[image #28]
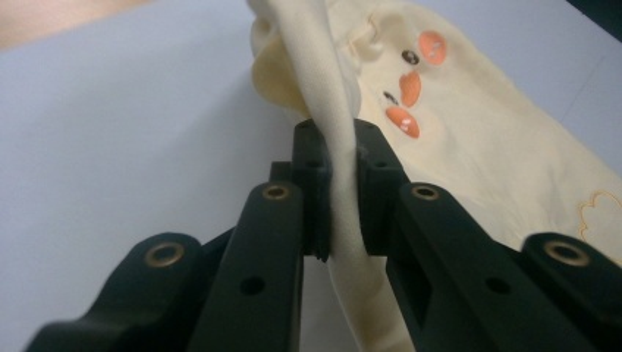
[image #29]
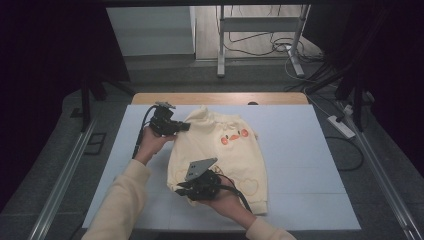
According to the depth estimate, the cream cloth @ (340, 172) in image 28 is 97mm from the camera.
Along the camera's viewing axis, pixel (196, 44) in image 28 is 238mm out.
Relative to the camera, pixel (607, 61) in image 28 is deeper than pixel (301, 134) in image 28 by 280mm.
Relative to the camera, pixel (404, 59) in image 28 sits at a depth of 271mm.
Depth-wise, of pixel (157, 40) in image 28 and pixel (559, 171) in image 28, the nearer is pixel (157, 40) in image 28.
